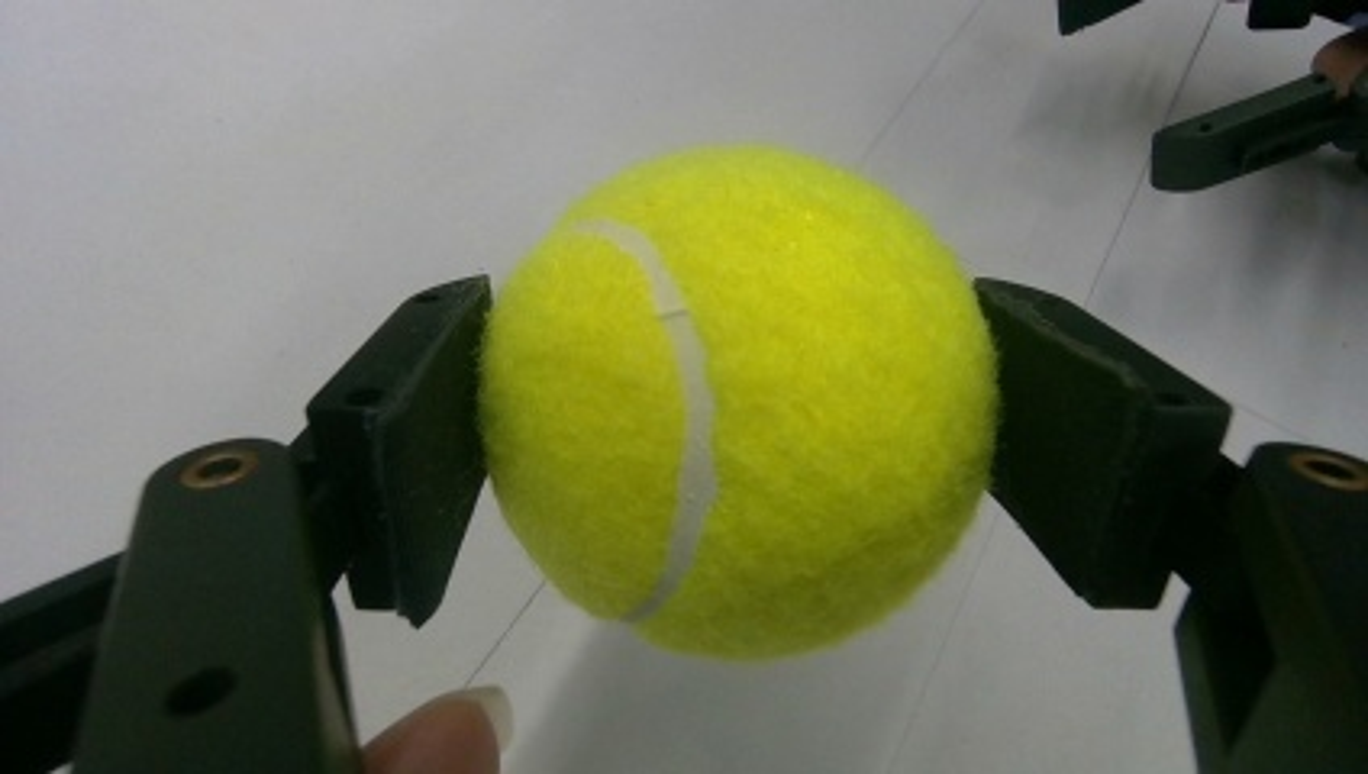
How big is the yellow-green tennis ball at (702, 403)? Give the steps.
True size ≈ 6.9 cm
Edge pixels: (482, 403), (995, 403)
Size in pixels = 995 - 482 = 513 px
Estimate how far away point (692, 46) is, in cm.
28.6
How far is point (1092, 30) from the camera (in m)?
0.325
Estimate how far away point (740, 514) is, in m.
0.083
